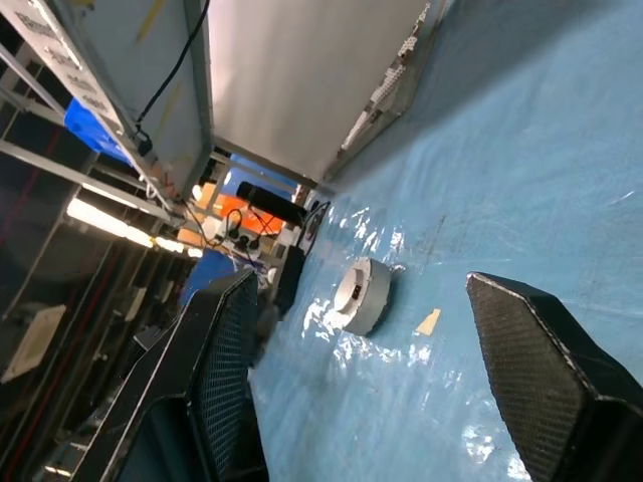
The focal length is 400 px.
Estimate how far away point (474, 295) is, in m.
0.10
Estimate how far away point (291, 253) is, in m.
0.98
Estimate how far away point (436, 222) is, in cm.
40.0
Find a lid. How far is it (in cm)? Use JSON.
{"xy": [364, 293], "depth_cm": 41.2}
